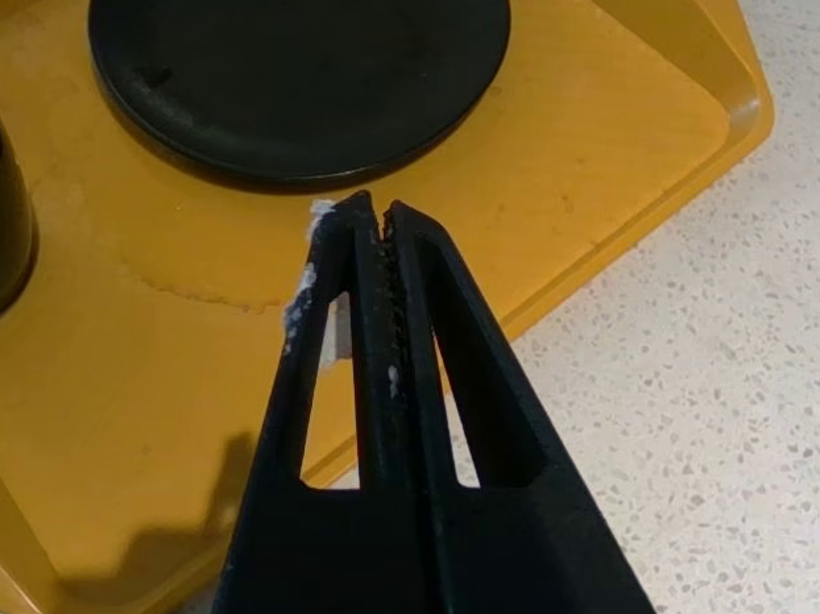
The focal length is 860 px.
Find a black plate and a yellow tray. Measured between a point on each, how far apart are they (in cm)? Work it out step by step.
Black plate: at (302, 3), depth ~ 42.5 cm
Yellow tray: at (44, 434), depth ~ 33.2 cm
Difference across the image ~ 21.9 cm
Depth difference = 42.5 - 33.2 = 9.3 cm
Distance = sqrt(difference across the image**2 + depth difference**2) = sqrt(21.9**2 + 9.3**2) = 23.8 cm
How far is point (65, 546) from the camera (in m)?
0.311
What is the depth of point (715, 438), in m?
0.329
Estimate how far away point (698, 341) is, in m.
0.349
